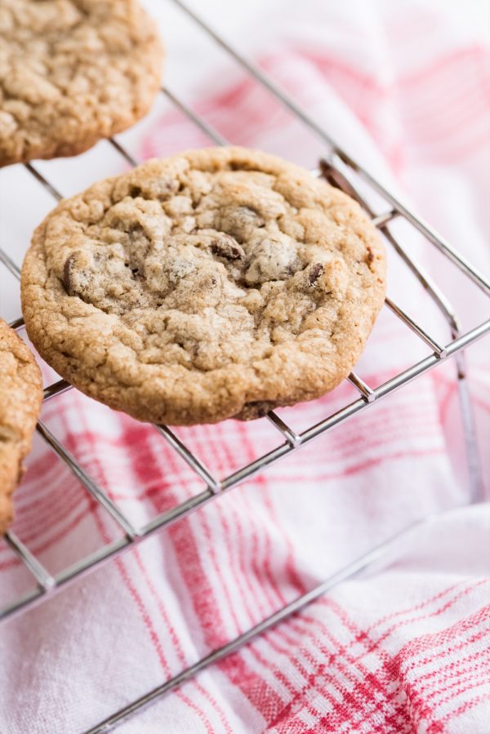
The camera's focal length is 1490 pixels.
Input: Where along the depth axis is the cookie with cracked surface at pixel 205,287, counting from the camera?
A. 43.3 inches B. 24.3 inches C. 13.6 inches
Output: C.
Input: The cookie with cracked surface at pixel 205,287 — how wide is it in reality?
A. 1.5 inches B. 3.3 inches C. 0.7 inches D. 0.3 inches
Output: B.
